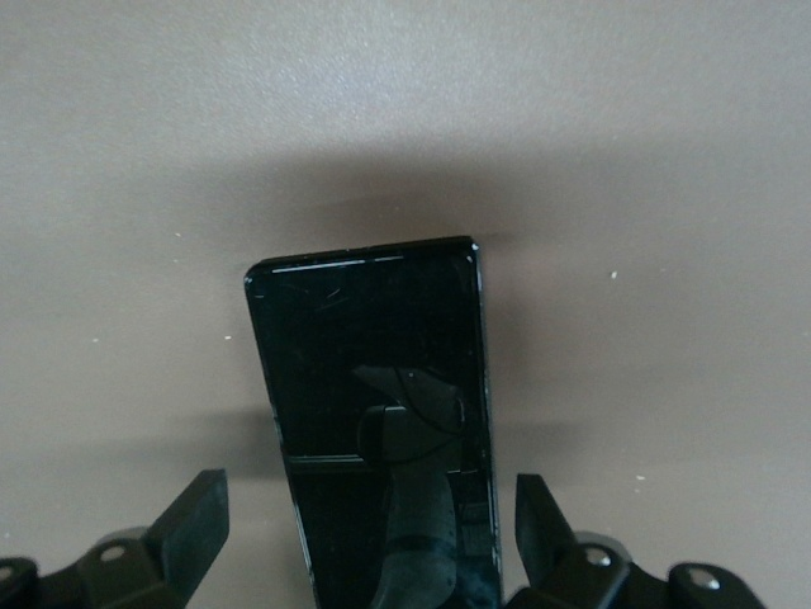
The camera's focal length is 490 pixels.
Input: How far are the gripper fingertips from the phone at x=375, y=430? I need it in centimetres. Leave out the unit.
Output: 2.3
